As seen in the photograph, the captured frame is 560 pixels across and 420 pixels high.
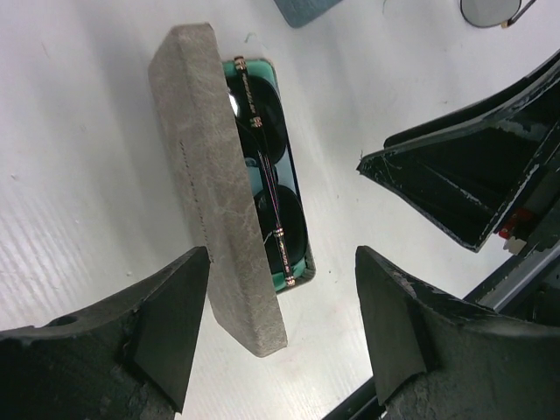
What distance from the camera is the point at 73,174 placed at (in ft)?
0.630

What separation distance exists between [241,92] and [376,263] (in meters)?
0.140

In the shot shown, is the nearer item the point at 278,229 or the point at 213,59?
the point at 213,59

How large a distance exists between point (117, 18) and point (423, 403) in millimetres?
235

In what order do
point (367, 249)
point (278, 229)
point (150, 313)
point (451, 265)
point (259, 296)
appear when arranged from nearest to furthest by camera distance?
point (150, 313) → point (367, 249) → point (259, 296) → point (278, 229) → point (451, 265)

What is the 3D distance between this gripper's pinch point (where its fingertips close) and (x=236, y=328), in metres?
0.064

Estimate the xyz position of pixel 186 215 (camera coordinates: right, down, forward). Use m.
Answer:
(-0.063, 0.004, 0.218)

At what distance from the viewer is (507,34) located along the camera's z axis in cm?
37.7

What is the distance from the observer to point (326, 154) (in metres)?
0.273

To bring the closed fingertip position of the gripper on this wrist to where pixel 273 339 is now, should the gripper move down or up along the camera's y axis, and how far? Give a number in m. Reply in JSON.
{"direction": "down", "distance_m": 0.046}

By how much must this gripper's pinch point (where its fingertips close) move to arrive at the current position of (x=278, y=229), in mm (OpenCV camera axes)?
(-2, -6, 76)

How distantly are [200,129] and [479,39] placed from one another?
34.9 centimetres

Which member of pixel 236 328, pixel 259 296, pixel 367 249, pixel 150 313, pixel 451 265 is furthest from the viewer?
pixel 451 265

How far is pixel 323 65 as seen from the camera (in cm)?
26.5

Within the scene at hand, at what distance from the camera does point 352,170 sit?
0.939 feet

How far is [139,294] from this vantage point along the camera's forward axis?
0.299 ft

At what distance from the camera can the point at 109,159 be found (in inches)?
7.88

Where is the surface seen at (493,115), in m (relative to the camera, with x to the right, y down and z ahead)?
(0.090, -0.040, 0.147)

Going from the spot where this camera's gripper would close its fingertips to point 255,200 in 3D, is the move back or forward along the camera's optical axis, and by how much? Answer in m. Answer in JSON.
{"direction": "forward", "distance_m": 0.070}

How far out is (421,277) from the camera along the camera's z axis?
1.108 feet

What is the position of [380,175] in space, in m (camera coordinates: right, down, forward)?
(0.056, -0.020, 0.201)

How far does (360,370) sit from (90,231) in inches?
9.90

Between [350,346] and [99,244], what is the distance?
0.219 meters

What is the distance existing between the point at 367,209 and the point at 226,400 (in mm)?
187

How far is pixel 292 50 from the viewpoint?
0.827ft

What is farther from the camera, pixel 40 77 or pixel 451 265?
pixel 451 265

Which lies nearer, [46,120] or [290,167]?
[46,120]
